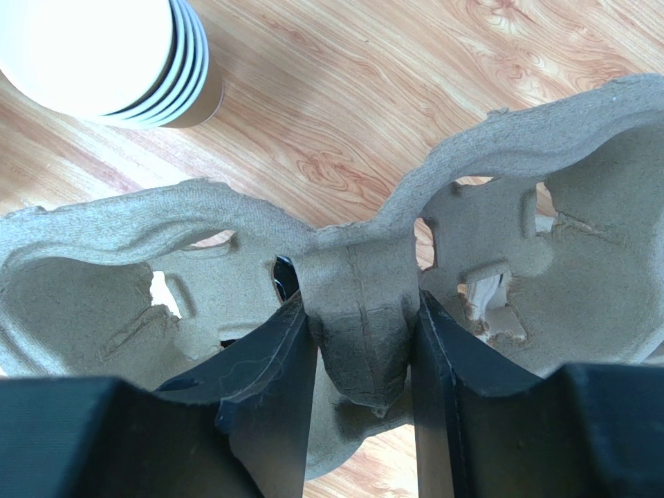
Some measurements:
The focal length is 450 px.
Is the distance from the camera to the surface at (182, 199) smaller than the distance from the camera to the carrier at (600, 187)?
Yes
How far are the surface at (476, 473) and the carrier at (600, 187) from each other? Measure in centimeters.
11
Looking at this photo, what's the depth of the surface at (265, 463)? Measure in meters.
0.08
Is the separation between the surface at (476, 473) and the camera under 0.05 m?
No
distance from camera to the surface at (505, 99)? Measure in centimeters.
36
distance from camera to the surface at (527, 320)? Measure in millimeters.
156
